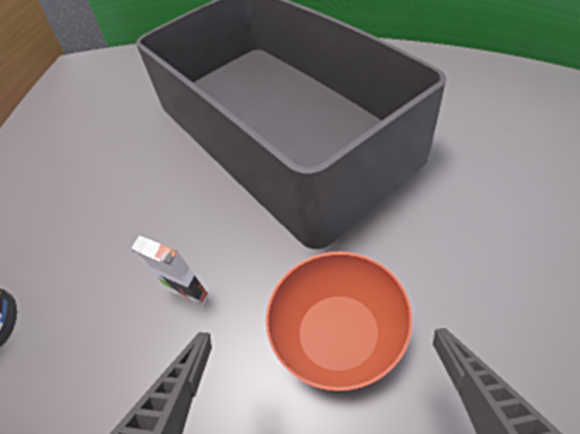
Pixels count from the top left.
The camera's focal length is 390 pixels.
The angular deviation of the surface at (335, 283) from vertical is 37°.
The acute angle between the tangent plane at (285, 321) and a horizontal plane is 58°.
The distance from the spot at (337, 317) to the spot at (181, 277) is 10.5 cm.
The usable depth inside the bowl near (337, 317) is 3.2 cm.
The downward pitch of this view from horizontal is 55°.
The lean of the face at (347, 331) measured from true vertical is 90°.
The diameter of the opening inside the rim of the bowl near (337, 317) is 8.4 cm.
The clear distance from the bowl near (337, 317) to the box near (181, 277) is 5.4 cm.
